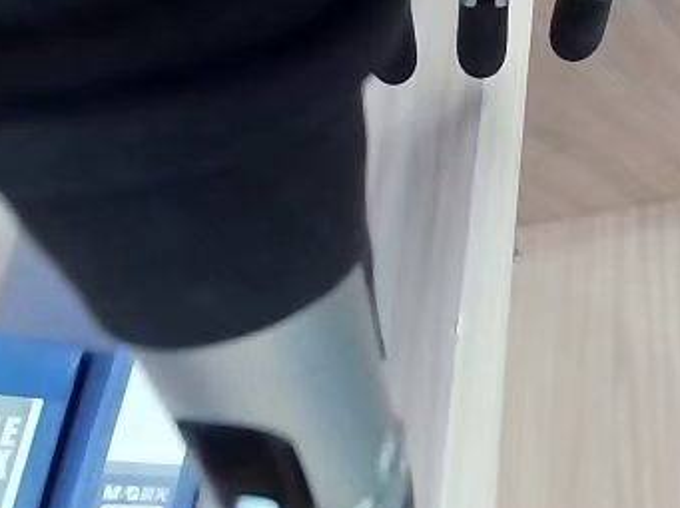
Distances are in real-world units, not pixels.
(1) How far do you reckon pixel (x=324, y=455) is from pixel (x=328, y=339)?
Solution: 0.016 m
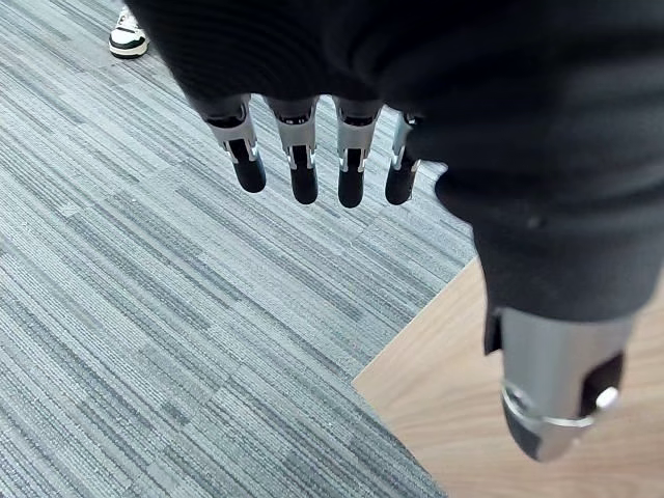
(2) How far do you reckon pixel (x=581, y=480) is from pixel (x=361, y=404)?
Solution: 0.341 m
